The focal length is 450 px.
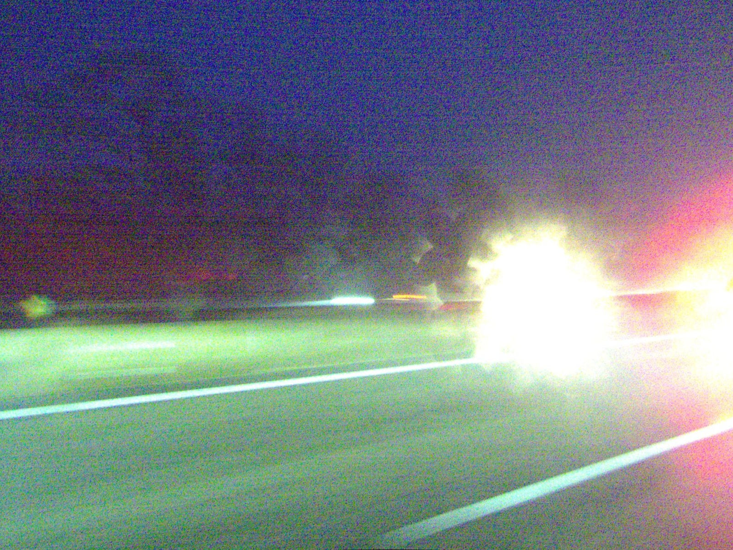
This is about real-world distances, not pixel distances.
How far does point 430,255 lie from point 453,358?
64.4 m

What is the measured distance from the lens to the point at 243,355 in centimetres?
696

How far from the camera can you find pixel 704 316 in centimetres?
843

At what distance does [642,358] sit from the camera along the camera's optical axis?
7612 millimetres

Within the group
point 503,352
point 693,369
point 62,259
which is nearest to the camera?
point 693,369

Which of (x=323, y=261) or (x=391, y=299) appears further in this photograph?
(x=323, y=261)

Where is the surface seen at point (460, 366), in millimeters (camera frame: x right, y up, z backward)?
(1488, -1388, -7017)

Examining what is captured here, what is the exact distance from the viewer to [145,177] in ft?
162

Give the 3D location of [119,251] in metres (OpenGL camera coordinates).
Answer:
(-18.72, 1.71, -35.46)

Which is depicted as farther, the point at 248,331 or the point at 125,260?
the point at 125,260

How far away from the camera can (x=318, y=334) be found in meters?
7.68

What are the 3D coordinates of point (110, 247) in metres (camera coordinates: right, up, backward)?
(-19.09, 1.96, -35.01)

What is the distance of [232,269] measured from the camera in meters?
38.2

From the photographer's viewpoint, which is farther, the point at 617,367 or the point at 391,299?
the point at 391,299

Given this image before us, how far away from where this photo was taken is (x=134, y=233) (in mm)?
36112

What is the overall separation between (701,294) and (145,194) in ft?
171

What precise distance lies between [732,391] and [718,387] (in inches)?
6.6

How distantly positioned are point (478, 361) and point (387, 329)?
5.78ft

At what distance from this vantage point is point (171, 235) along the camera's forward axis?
126ft

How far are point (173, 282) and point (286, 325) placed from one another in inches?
1341

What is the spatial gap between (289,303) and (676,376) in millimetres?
7470

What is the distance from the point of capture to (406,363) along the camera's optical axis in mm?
7422

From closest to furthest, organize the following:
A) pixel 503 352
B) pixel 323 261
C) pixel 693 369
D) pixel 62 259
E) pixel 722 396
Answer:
pixel 722 396 < pixel 693 369 < pixel 503 352 < pixel 62 259 < pixel 323 261
